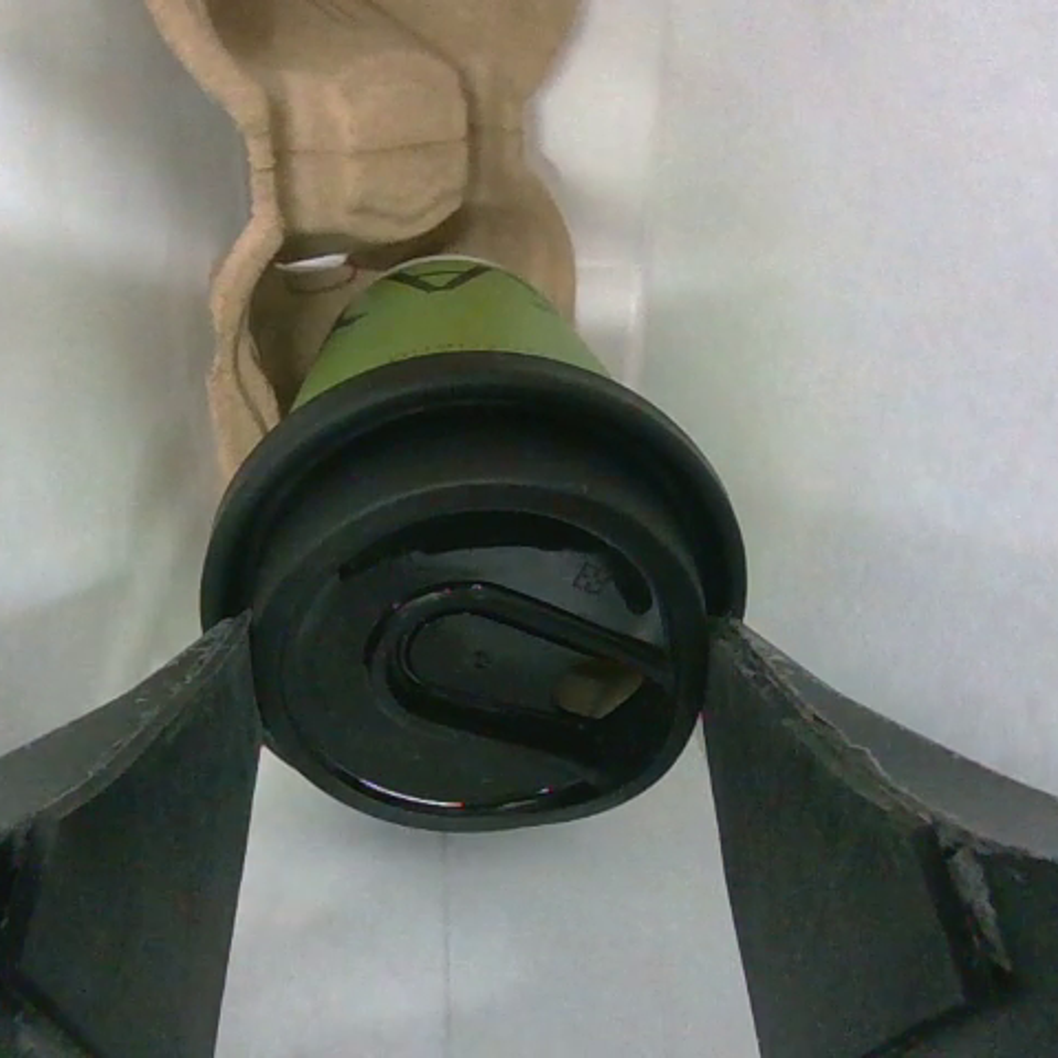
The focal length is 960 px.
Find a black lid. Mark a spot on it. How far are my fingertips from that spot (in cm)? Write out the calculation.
Where the fingertips would meet: pixel (485, 639), depth ~ 15.0 cm
Black lid: pixel (477, 541), depth ~ 13.2 cm
Ahead = object depth - fingertip depth = 13.2 - 15.0 = -1.8 cm
Right of the fingertips ~ -0.1 cm
Down from the fingertips ~ -1.6 cm
Straight-line distance = sqrt(ahead**2 + right**2 + down**2) = sqrt((-1.8)**2 + (-0.1)**2 + (-1.6)**2) = 2.4 cm
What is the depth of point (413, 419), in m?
0.135
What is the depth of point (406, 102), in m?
0.216
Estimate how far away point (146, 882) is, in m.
0.092
